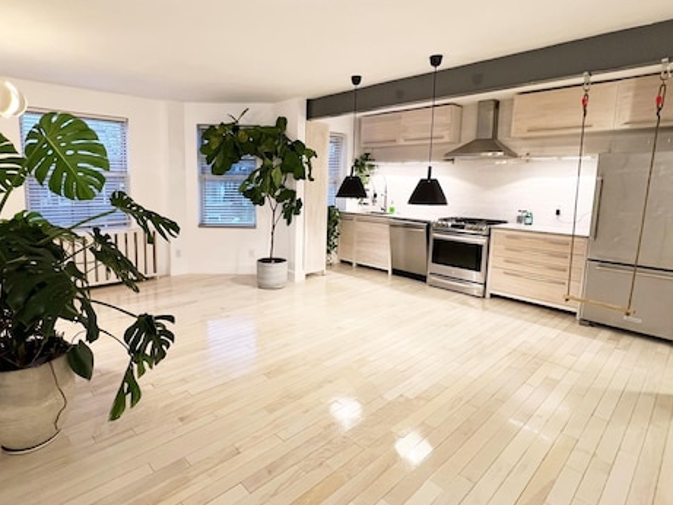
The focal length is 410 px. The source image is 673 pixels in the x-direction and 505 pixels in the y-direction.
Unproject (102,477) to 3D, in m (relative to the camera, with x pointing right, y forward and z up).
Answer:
(-1.09, 1.81, -1.05)

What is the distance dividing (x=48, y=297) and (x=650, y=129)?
16.8ft

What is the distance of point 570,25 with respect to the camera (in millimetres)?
2793

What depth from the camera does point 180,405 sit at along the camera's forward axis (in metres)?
2.43

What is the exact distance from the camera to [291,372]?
9.61 ft

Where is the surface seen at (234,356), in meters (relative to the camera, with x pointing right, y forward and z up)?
(-0.81, 3.14, -0.82)

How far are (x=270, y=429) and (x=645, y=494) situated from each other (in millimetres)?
1797

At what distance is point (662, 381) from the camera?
3.16 meters

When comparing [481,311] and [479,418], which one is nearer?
[479,418]

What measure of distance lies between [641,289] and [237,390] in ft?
12.1

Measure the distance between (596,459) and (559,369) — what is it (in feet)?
3.58

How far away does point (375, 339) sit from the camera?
11.9 ft

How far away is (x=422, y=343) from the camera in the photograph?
11.8 feet

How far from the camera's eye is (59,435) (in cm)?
206

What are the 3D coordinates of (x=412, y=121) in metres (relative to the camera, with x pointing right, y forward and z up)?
(1.04, 5.86, 1.84)

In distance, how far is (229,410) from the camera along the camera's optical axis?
7.91 ft

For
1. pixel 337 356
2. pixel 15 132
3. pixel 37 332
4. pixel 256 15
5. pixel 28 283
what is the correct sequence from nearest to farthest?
1. pixel 28 283
2. pixel 37 332
3. pixel 256 15
4. pixel 337 356
5. pixel 15 132

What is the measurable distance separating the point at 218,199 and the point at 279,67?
246 centimetres

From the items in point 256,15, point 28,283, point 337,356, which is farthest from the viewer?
point 337,356

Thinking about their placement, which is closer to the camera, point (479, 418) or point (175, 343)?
point (479, 418)

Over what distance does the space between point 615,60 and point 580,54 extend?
23cm

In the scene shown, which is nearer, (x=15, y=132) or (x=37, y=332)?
(x=37, y=332)

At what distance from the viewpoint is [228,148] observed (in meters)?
4.83
